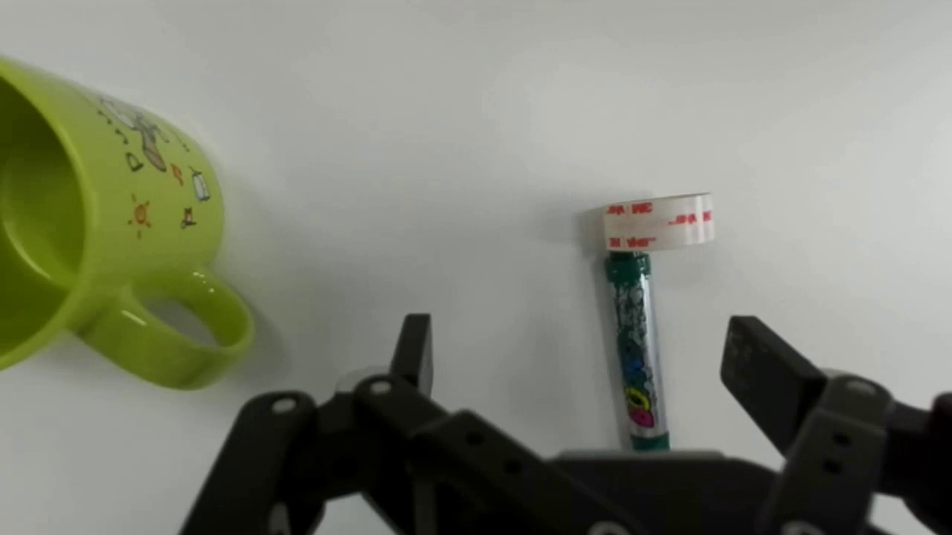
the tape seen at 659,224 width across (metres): 0.019
